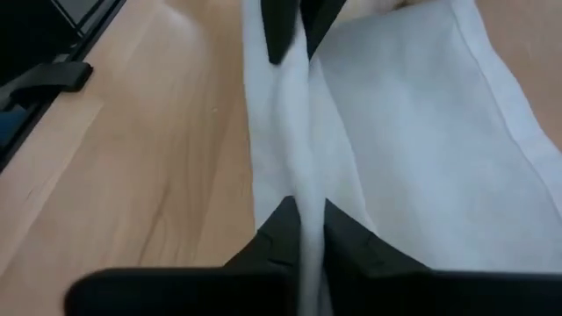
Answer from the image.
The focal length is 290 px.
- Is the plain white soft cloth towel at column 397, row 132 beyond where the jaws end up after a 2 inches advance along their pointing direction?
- nope
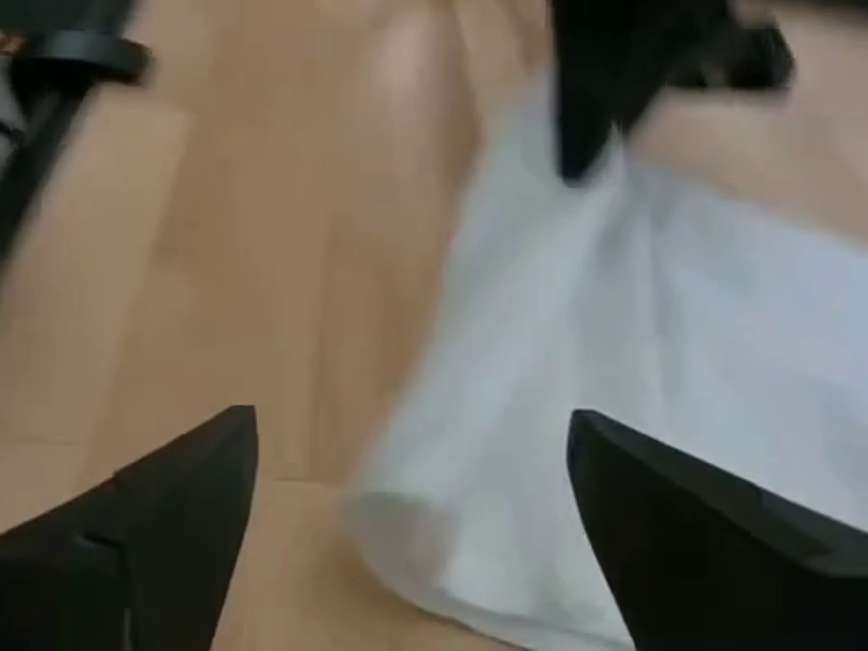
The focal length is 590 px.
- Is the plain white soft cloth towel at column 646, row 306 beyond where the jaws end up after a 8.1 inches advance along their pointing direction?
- nope
